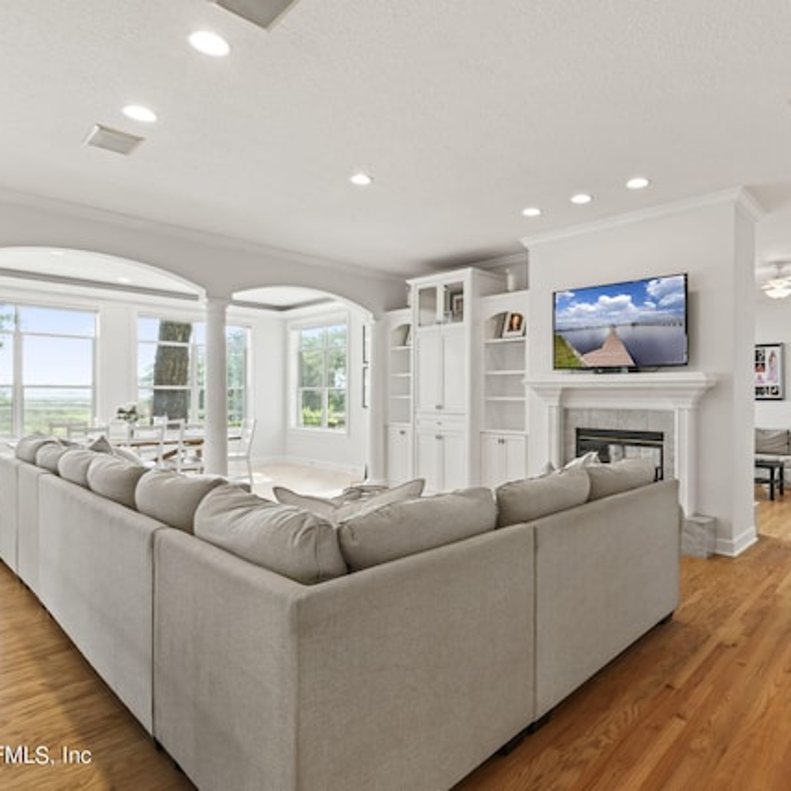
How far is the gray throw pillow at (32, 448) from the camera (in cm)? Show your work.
Edges: (20, 460), (46, 435)
Physical size ≈ 22.7 cm
Size in pixels = √((46 - 20)² + (460 - 435)²) = 36 px
Focal length ≈ 570 px
Depth = focal length × physical size / size in pixels = 570 × 22.7 / 36 = 359.4 cm
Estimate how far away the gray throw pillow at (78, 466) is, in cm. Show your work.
Edges: (57, 474), (106, 455)
Physical size ≈ 25.2 cm
Size in pixels = √((106 - 57)² + (474 - 455)²) = 53 px
Depth = focal length × physical size / size in pixels = 570 × 25.2 / 53 = 271.0 cm
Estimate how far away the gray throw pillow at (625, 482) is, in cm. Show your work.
Edges: (589, 483), (656, 469)
Physical size ≈ 31.7 cm
Size in pixels = √((656 - 589)² + (483 - 469)²) = 68 px
Depth = focal length × physical size / size in pixels = 570 × 31.7 / 68 = 265.7 cm
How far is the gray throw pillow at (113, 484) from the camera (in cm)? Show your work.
Edges: (87, 470), (137, 486)
Physical size ≈ 21.2 cm
Size in pixels = √((137 - 87)² + (486 - 470)²) = 52 px
Depth = focal length × physical size / size in pixels = 570 × 21.2 / 52 = 232.4 cm
